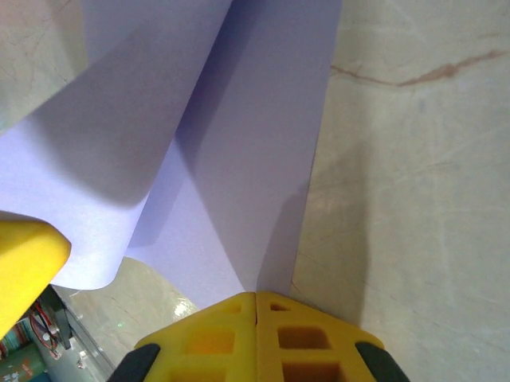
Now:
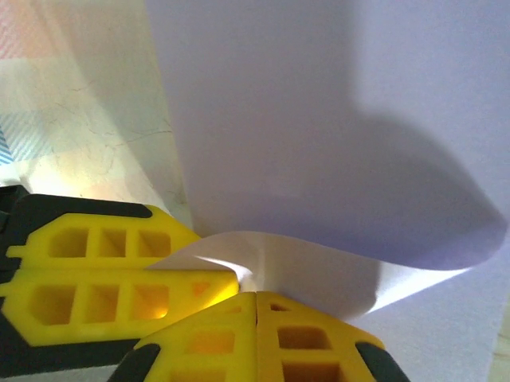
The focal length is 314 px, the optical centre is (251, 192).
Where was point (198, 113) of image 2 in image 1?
out of view
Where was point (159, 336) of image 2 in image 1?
on the gripper
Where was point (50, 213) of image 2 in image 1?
out of view
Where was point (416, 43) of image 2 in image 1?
out of view
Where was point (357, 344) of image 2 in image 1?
on the gripper
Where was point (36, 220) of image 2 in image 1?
out of view
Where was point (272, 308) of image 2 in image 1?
on the gripper
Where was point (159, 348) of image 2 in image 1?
on the gripper
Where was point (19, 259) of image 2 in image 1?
out of view
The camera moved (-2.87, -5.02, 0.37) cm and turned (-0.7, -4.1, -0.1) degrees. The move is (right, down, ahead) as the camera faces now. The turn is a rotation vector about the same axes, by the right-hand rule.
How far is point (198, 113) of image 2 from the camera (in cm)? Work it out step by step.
Match in image 1: out of view, so can't triangulate
Estimated depth ≈ 9.9 cm
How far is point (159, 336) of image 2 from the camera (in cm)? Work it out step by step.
Match in image 1: it moves with the camera, so can't triangulate
Estimated depth ≈ 6.7 cm
